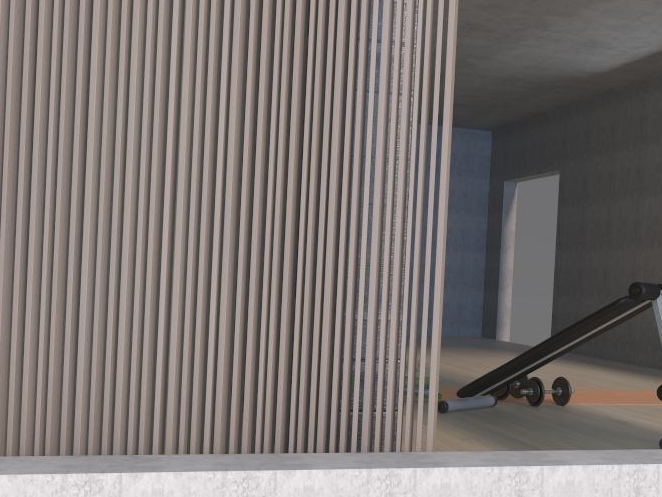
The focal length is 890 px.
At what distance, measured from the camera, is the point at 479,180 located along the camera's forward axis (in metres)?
11.9

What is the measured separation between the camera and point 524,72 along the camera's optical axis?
8575 millimetres

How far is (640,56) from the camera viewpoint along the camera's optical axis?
7745mm

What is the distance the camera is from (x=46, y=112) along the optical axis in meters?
2.08

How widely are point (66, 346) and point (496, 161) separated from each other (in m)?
10.2

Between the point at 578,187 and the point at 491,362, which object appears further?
the point at 578,187

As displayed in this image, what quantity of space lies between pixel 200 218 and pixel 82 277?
0.31 metres

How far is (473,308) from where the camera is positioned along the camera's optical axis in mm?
11811

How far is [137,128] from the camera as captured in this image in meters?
2.12

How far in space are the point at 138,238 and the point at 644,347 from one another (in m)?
7.12

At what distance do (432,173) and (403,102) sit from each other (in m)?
0.20

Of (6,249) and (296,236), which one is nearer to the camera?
(6,249)

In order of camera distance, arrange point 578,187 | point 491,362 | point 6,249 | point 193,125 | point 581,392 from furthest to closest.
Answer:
point 578,187
point 491,362
point 581,392
point 193,125
point 6,249

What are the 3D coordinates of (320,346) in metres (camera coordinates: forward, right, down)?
(2.26, -0.03, 0.25)

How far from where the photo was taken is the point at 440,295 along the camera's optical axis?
2301mm

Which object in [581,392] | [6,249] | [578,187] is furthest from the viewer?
[578,187]

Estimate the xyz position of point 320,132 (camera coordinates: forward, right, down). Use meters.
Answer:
(2.25, -0.03, -0.29)

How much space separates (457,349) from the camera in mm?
9351

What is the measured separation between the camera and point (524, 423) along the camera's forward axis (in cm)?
447

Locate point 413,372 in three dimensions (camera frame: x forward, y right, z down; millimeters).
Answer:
(2289, 215, 323)

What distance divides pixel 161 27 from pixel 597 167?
7861 millimetres

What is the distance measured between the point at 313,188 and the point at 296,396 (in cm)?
52
